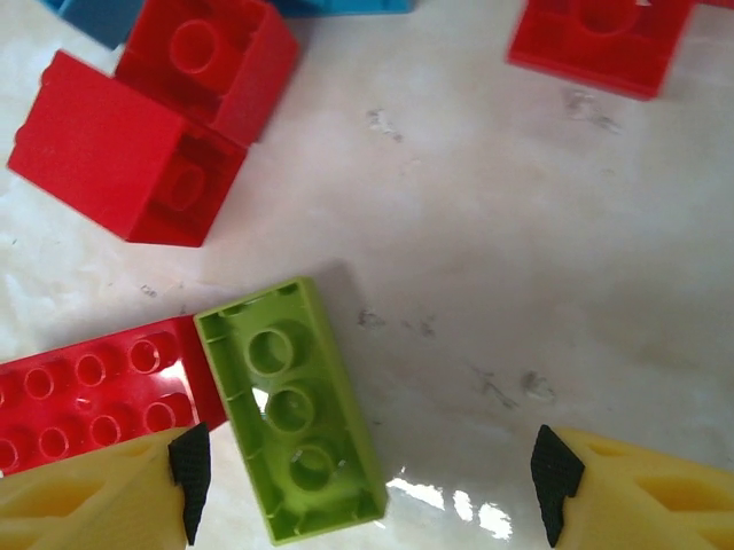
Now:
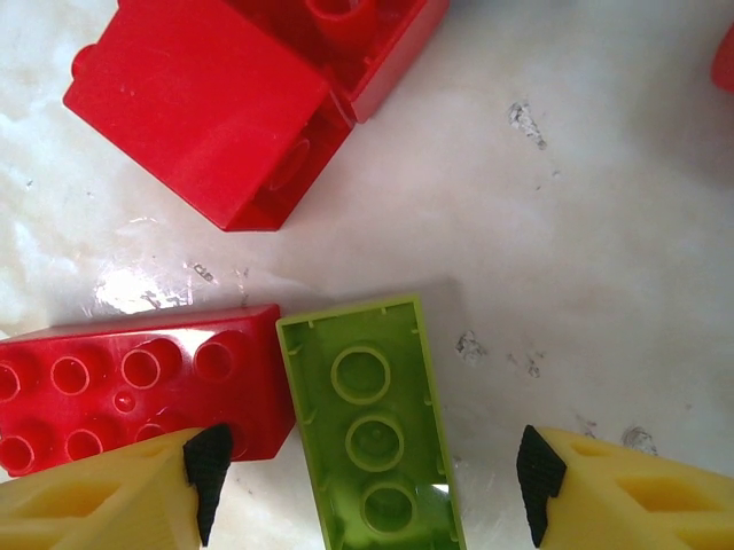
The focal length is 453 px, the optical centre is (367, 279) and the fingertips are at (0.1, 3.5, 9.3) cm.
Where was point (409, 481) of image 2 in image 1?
[328, 444]
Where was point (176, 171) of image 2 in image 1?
[87, 202]
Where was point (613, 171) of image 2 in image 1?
[461, 149]
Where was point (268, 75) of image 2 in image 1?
[143, 120]
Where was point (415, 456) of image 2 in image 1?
[329, 420]
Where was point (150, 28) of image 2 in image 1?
[59, 103]
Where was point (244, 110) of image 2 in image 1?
[128, 149]
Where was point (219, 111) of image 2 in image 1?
[112, 153]
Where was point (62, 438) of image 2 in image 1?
[39, 438]
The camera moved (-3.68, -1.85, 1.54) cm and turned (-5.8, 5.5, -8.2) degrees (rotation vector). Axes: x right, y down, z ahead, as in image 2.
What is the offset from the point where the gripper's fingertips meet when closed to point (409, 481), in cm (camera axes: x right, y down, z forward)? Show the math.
Match in image 1: (328, 444)
Lens distortion: small
With the camera's turn undone = (328, 444) rotated by (5.8, -5.5, 8.2) degrees = (266, 386)
Parallax in x = 266 − 409 = -143 px
Pixels from centre = 266 − 367 = -101 px
Depth = (focal length × move right − pixels from centre × move ahead) / parallax = (453 × (-3.68) − (-101) × 1.54) / (-143) = (-1667.04 − (-155.54)) / (-143) = -1511.5 / (-143) = 10.6 cm
Right of the camera = (x − centre x) × depth / focal length = (409 − 367) × 10.6 / 453 = 1.0 cm
Down from the camera = (y − centre y) × depth / focal length = (481 − 279) × 10.6 / 453 = 4.7 cm
From the fingertips = (right, down, depth) − fingertips = (1.0, 4.7, 10.6) − (0.1, 3.5, 9.3) = (0.9, 1.2, 1.3) cm
Between the fingers? maybe
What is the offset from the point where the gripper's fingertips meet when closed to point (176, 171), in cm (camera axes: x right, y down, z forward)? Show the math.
Match in image 1: (87, 202)
Lens distortion: small
With the camera's turn undone = (87, 202) rotated by (5.8, -5.5, 8.2) degrees = (33, 100)
Parallax in x = 33 − 176 = -143 px
Pixels from centre = 33 − 367 = -334 px
Depth = (focal length × move right − pixels from centre × move ahead) / parallax = (453 × (-3.68) − (-334) × 1.54) / (-143) = (-1667.04 − (-514.36)) / (-143) = -1152.68 / (-143) = 8.1 cm
Right of the camera = (x − centre x) × depth / focal length = (176 − 367) × 8.1 / 453 = -3.4 cm
Down from the camera = (y − centre y) × depth / focal length = (171 − 279) × 8.1 / 453 = -1.9 cm
From the fingertips = (right, down, depth) − fingertips = (-3.4, -1.9, 8.1) − (0.1, 3.5, 9.3) = (-3.5, -5.4, -1.2) cm
Between the fingers? no
